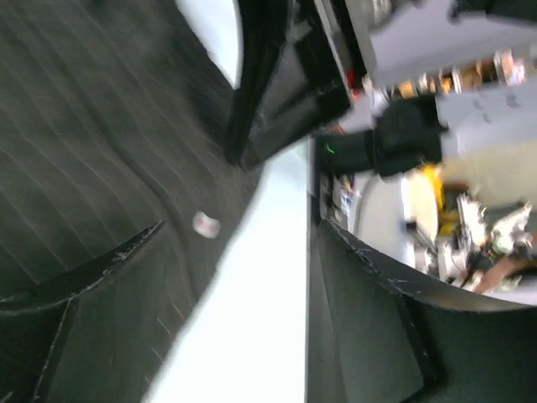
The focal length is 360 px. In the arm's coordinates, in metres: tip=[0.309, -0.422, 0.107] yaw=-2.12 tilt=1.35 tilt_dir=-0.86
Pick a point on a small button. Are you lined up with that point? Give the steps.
Small button: at (206, 225)
Spot straight below the gripper: (125, 241)
Offset right in the image ≈ 0.062 m
Offset up in the image ≈ 0.018 m
Image right, in the arm's axes = (cos(yaw), sin(yaw)) = (cos(-2.12), sin(-2.12)) = (-0.522, -0.853)
Image up, in the arm's axes = (-sin(yaw), cos(yaw)) = (0.853, -0.522)
Move = offset right × image right + offset up × image up = 0.062 × (-0.522, -0.853) + 0.018 × (0.853, -0.522) = (-0.017, -0.062) m
New position = tip + move = (0.309, -0.422) + (-0.017, -0.062) = (0.292, -0.484) m
Length of the move = √((-0.017)² + (-0.062)²) = 0.064 m
Lined up (within 0.02 m)? 0.064 ≥ 0.02, so no
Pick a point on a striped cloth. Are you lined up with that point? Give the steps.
Striped cloth: at (50, 128)
Spot straight below the gripper: (125, 241)
Offset right in the image ≈ -0.050 m
Offset up in the image ≈ 0.047 m
Image right, in the arm's axes = (cos(yaw), sin(yaw)) = (cos(-2.12), sin(-2.12)) = (-0.522, -0.853)
Image up, in the arm's axes = (-sin(yaw), cos(yaw)) = (0.853, -0.522)
Move = offset right × image right + offset up × image up = -0.050 × (-0.522, -0.853) + 0.047 × (0.853, -0.522) = (0.066, 0.018) m
New position = tip + move = (0.309, -0.422) + (0.066, 0.018) = (0.375, -0.404) m
Length of the move = √(0.066² + 0.018²) = 0.068 m
Lined up (within 0.02 m)? 0.068 ≥ 0.02, so no
